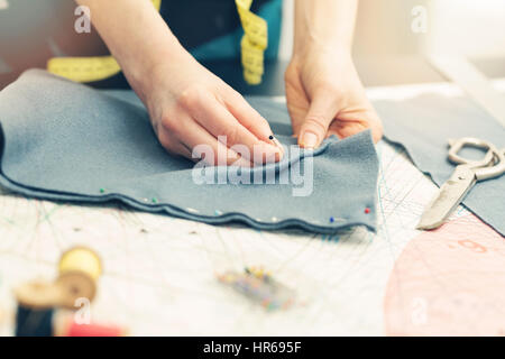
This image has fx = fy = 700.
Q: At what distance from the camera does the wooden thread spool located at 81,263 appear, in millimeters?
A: 507
